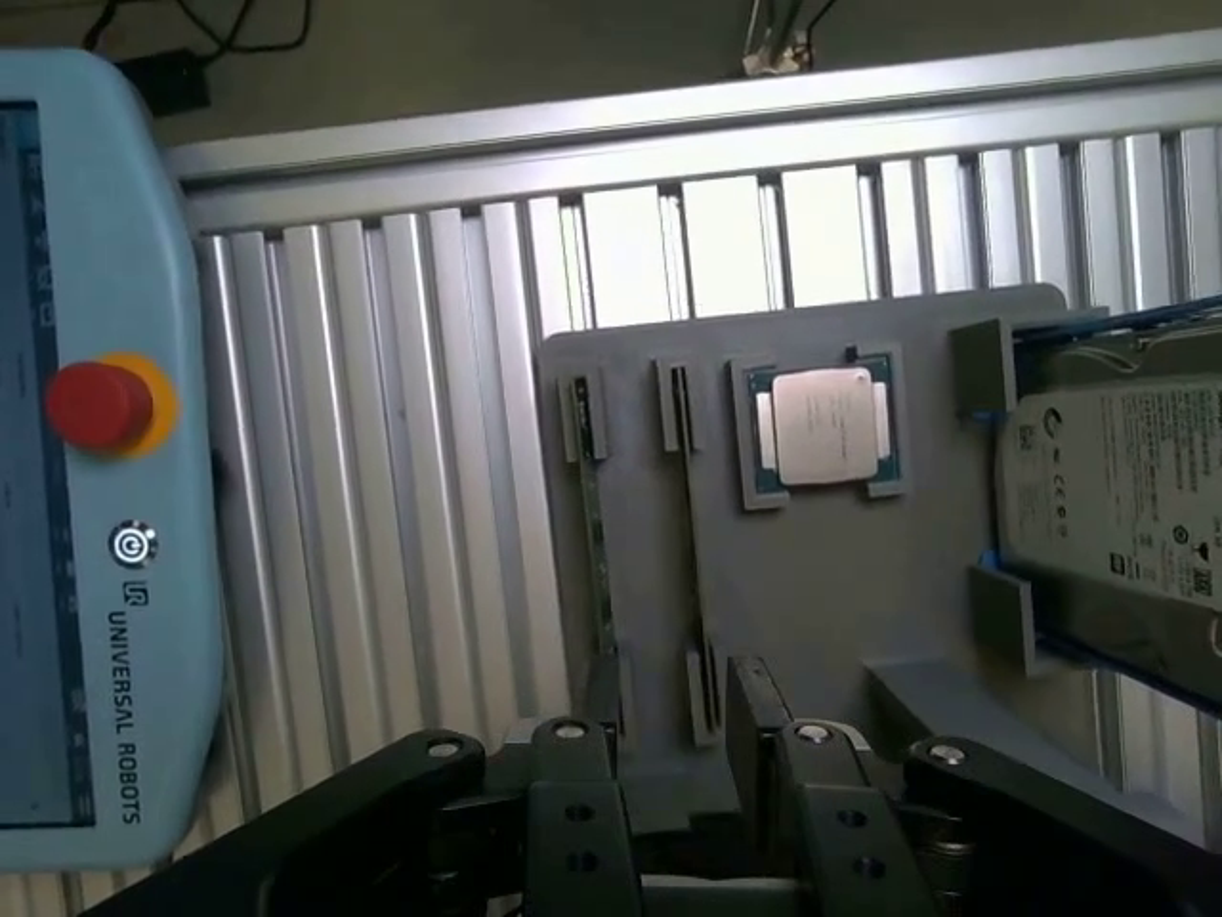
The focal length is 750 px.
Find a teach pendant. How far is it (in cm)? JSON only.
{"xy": [94, 461], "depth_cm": 26.5}
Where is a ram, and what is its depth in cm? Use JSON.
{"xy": [692, 553], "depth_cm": 29.5}
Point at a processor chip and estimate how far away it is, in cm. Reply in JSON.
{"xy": [821, 423], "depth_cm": 28.0}
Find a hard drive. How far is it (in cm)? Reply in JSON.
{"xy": [1127, 509], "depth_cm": 21.7}
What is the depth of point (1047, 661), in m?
0.262
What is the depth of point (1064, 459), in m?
0.244
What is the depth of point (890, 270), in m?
0.300
